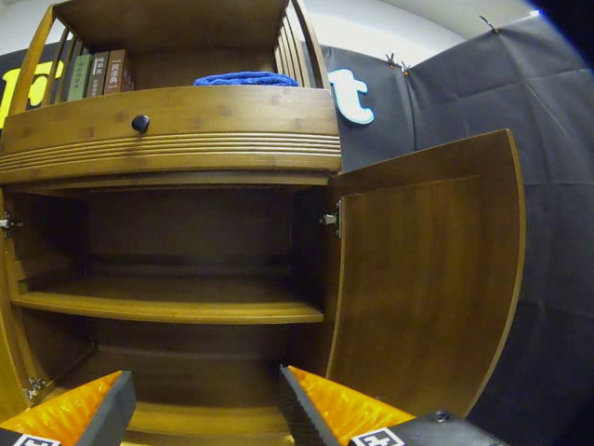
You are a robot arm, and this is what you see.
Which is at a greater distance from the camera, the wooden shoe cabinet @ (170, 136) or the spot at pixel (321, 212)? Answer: spot at pixel (321, 212)
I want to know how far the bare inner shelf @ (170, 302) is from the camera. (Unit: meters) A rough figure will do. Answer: 0.48
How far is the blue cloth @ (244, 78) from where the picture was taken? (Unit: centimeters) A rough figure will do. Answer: 50
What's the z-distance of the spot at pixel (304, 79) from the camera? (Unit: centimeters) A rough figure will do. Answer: 58
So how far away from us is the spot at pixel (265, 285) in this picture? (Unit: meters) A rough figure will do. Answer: 0.66
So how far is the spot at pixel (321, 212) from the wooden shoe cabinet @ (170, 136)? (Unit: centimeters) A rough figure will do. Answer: 28
